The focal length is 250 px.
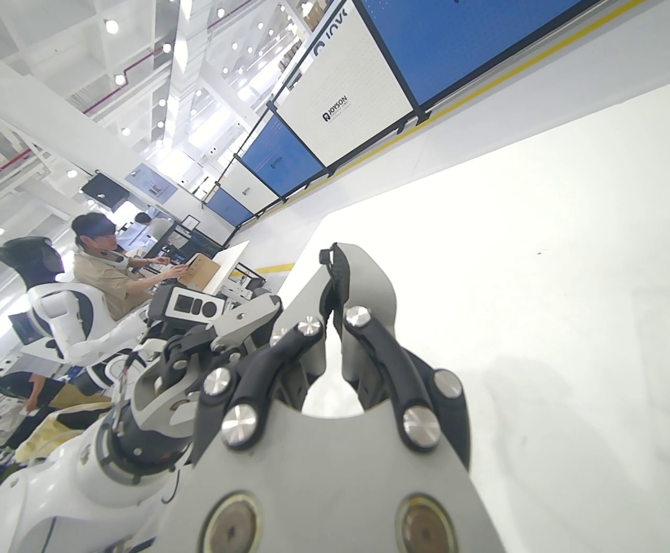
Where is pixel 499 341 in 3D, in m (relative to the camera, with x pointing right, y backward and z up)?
(0.156, -0.231, -0.075)

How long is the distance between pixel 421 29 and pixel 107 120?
527.1 cm

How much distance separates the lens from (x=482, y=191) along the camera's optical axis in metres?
0.358

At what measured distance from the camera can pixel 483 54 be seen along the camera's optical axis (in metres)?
1.740

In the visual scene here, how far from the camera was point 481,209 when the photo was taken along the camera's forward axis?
0.341 metres

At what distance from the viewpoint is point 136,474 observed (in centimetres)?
18.7

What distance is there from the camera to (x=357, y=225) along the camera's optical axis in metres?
0.563

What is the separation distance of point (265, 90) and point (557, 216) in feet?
18.292

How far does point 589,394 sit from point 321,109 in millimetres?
2875

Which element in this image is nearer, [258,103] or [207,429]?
[207,429]

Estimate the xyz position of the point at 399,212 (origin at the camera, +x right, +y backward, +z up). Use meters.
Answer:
(0.121, -0.473, 0.104)

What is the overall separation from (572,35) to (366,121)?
150.1 cm

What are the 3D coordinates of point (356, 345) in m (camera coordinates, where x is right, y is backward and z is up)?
(0.006, -0.086, -0.029)

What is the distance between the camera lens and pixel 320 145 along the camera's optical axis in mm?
2790

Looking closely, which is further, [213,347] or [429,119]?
[429,119]

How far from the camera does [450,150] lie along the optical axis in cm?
163.9

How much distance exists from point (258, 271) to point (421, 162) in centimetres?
200.5

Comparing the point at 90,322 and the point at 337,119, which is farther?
the point at 337,119

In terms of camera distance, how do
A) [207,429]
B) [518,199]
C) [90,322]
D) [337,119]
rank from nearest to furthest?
[207,429]
[518,199]
[90,322]
[337,119]

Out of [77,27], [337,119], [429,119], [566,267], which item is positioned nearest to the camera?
[566,267]

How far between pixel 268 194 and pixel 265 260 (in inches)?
60.88

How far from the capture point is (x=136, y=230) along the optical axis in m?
3.913

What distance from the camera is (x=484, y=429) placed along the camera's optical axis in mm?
200
